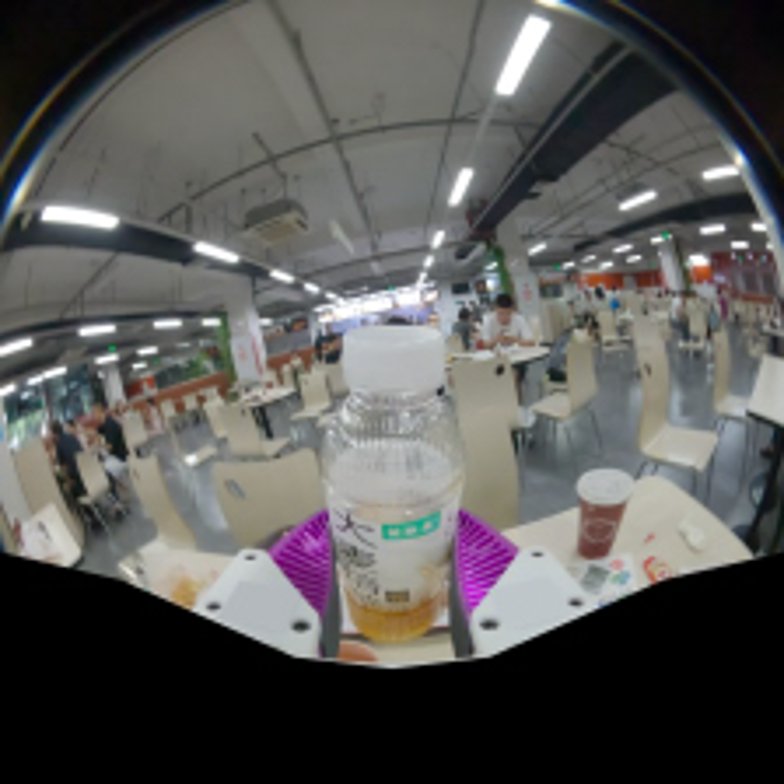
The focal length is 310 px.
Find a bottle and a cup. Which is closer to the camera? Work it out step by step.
Bottle: at (393, 470), depth ≈ 9.4 cm
Cup: at (607, 495), depth ≈ 31.4 cm
Comparison: 9.4 < 31.4
Closer: bottle
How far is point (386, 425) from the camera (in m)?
0.097
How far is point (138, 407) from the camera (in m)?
5.167
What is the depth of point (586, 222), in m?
5.572
